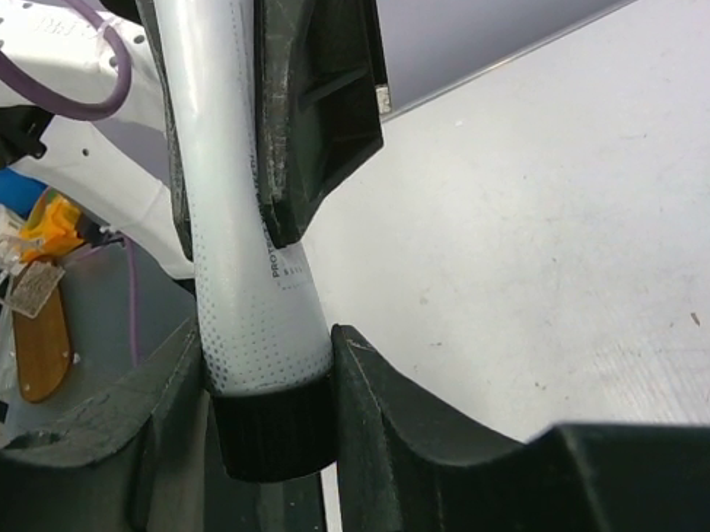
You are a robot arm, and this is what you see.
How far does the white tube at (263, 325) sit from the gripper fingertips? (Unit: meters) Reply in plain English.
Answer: The white tube at (263, 325) is 0.03 m away.
